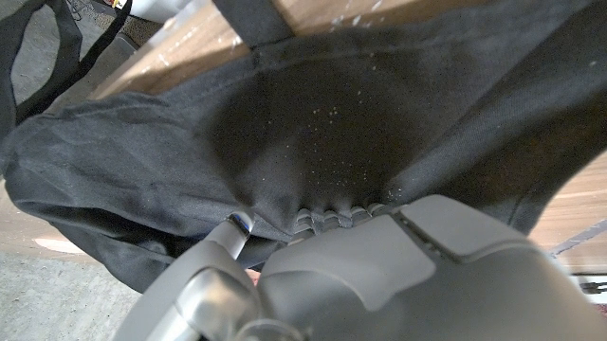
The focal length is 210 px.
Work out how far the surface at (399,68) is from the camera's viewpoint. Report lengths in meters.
0.077 meters.
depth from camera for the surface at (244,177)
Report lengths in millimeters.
120 millimeters.
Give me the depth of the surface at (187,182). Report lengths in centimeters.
12.5 centimeters.
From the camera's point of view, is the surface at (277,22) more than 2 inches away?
Yes.
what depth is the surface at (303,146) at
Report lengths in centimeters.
10.4 centimeters.
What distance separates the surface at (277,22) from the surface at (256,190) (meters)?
0.081 meters.
